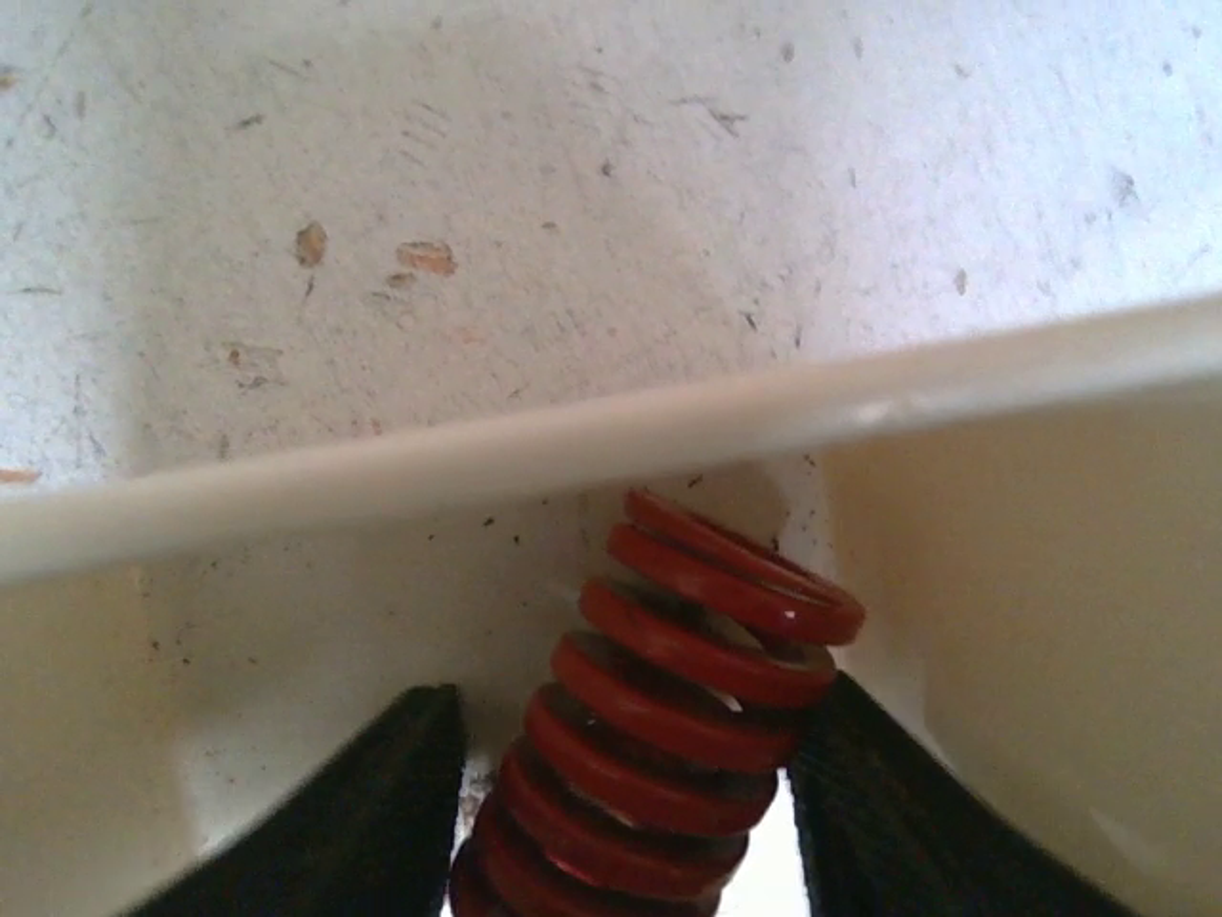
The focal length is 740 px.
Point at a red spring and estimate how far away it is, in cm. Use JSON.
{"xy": [621, 810], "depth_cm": 7.7}
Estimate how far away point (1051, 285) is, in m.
0.102
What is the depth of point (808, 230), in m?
0.098
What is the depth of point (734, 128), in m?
0.095
